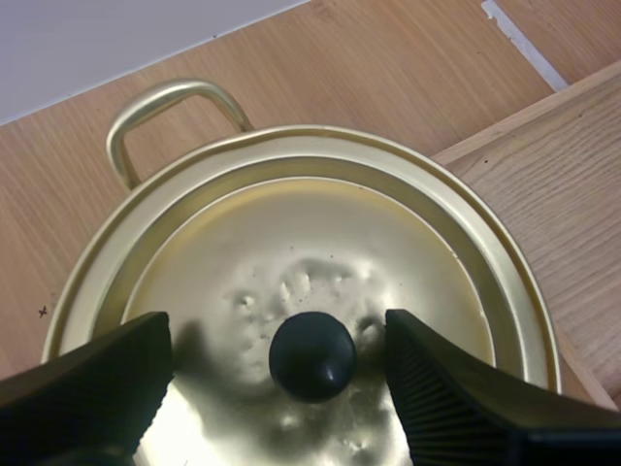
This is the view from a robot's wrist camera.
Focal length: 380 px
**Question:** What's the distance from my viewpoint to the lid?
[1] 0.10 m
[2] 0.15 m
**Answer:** 2

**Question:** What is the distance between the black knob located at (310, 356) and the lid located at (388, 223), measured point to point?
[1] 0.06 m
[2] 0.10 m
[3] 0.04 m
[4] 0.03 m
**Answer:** 1

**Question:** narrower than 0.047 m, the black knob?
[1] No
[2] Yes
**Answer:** 2

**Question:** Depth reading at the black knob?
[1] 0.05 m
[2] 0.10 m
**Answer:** 2

